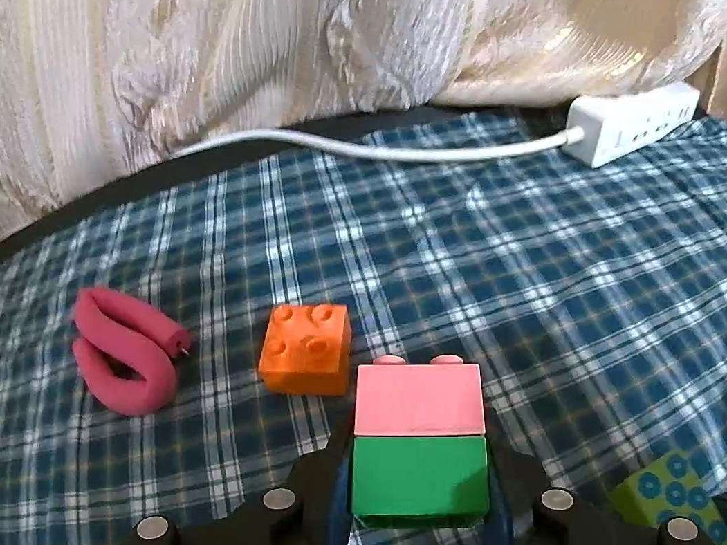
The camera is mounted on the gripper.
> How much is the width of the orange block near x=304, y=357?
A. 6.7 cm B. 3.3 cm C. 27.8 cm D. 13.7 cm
B
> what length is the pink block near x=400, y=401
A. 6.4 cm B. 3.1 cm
B
